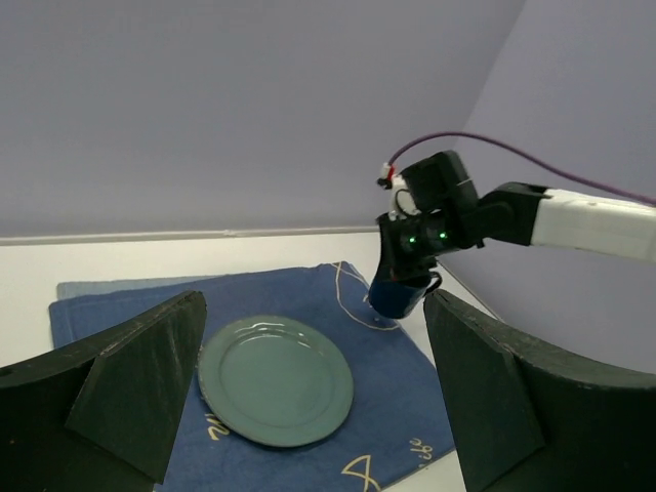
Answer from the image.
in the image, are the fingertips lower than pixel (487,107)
yes

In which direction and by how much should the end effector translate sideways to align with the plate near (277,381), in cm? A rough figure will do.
left by 7

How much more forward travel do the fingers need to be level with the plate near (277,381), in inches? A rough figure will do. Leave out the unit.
5

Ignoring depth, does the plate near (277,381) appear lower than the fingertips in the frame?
yes

